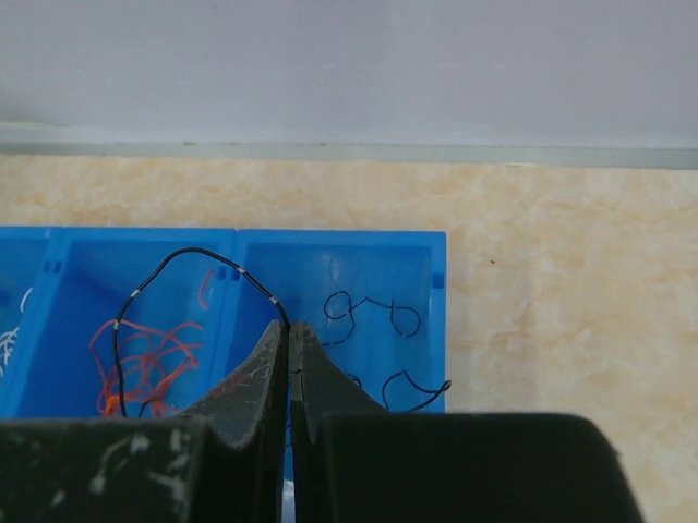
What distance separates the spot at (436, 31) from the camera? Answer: It's roughly 39.1 cm from the lens.
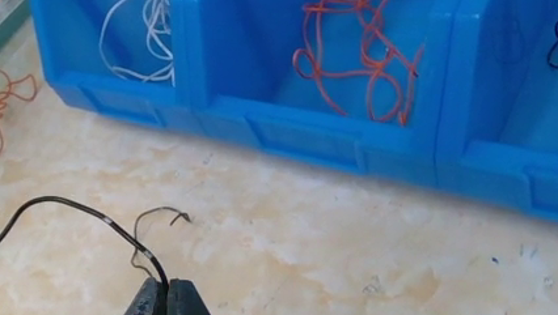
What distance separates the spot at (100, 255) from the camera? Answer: It's roughly 38.4 cm from the lens.
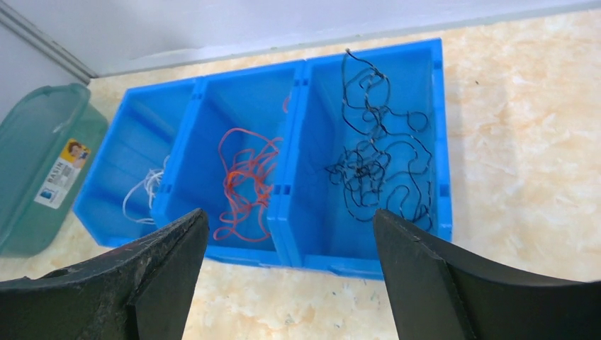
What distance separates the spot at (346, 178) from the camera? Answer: It's roughly 40.2 cm from the lens.
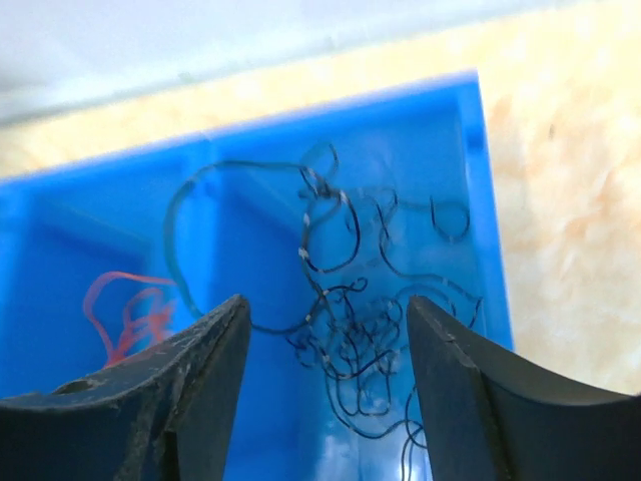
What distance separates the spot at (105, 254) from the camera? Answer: It's roughly 35.4 cm from the lens.
